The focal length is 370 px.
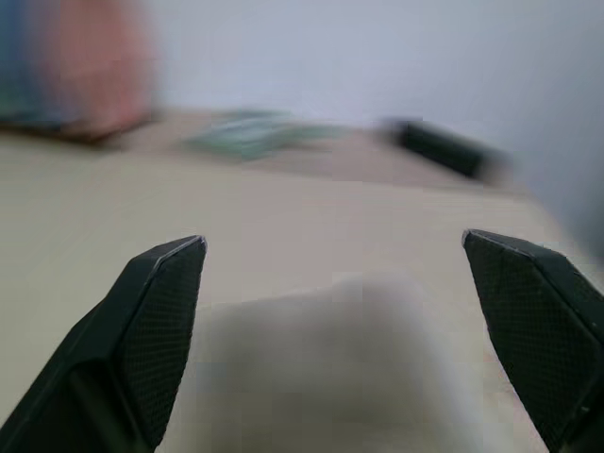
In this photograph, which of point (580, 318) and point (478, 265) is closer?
point (580, 318)

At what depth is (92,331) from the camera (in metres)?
0.060

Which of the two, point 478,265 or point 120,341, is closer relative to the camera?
point 120,341

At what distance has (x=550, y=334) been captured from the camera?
0.218 ft

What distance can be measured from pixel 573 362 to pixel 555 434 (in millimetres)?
15

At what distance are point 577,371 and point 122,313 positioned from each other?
0.250ft

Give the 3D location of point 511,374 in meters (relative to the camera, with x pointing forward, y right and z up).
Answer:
(0.079, 0.046, -0.032)

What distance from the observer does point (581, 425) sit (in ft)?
0.199

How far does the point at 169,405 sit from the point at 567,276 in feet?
0.266

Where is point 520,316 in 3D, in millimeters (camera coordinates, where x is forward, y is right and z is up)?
(75, 46, -19)

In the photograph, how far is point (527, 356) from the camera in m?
0.073

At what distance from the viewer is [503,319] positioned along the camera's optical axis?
82 millimetres

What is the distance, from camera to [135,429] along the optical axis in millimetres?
64

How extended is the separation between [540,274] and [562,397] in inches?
0.85

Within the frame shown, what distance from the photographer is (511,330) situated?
0.259 feet

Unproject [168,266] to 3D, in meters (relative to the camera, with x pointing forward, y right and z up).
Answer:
(0.077, -0.027, -0.008)

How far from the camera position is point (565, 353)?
0.063 m

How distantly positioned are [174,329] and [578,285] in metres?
0.079

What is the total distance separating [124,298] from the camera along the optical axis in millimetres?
65
